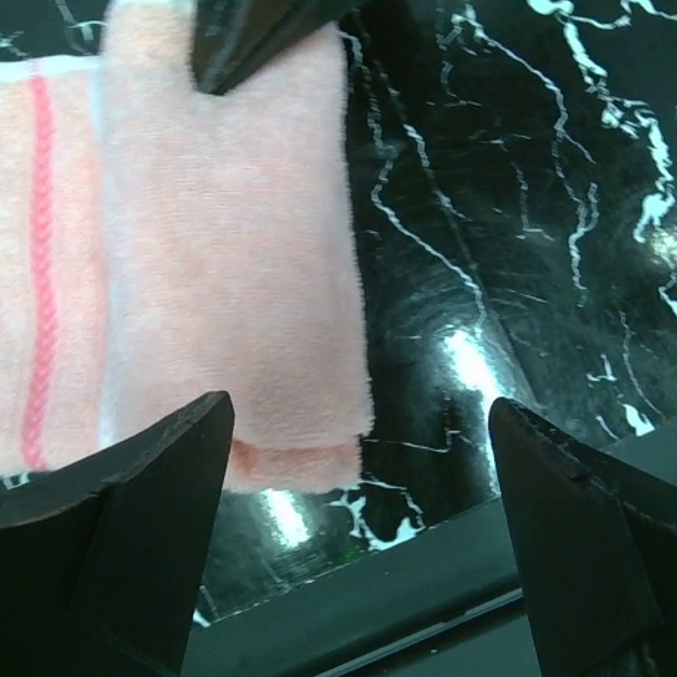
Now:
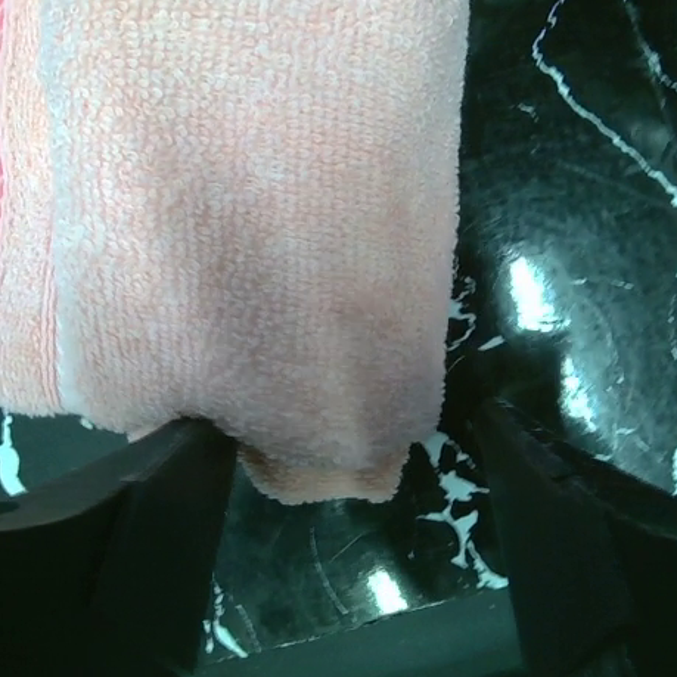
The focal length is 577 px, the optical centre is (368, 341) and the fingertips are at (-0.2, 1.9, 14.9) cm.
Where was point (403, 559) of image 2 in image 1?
[317, 537]
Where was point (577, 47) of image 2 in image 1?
[401, 195]
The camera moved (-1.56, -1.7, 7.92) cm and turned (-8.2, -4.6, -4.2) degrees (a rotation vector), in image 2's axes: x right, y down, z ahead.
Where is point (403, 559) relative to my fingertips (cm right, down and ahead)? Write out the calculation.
Same point in image 1: (317, 537)
Lens distortion: small
Corrected for the turn = (317, 537) rotated by (8.2, 4.6, 4.2) degrees = (354, 446)
Disparity in y = 446 - 559 = -113 px
Pixels from centre = 446 - 341 = 105 px
Depth = (focal length * move down - pixels from centre * move ahead) / disparity = (577 * (-1.7) - 105 * 7.92) / (-113) = (-980.9 - 831.6) / (-113) = -1812.5 / (-113) = 16.0 cm
Right of the camera = (x - centre x) * depth / focal length = (403 - 368) * 16.0 / 577 = 1.0 cm
Down from the camera = (y - centre y) * depth / focal length = (559 - 341) * 16.0 / 577 = 6.0 cm
Offset = (right, down, depth) - fingertips = (1.0, 6.0, 16.0) - (-0.2, 1.9, 14.9) = (1.2, 4.1, 1.1) cm
Between the fingers? no
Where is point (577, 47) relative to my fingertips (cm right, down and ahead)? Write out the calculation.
Same point in image 1: (401, 195)
Lens distortion: small
Corrected for the turn = (401, 195) rotated by (8.2, 4.6, 4.2) degrees = (465, 106)
Disparity in x = 465 - 577 = -112 px
Pixels from centre = 465 - 368 = 97 px
Depth = (focal length * move right - pixels from centre * move ahead) / disparity = (577 * (-1.56) - 97 * 7.92) / (-112) = (-900.12 - 768.24) / (-112) = -1668.36 / (-112) = 14.9 cm
Right of the camera = (x - centre x) * depth / focal length = (577 - 368) * 14.9 / 577 = 5.4 cm
Down from the camera = (y - centre y) * depth / focal length = (47 - 341) * 14.9 / 577 = -7.6 cm
Offset = (right, down, depth) - fingertips = (5.4, -7.6, 14.9) - (-0.2, 1.9, 14.9) = (5.6, -9.5, 0.0) cm
Between the fingers? no
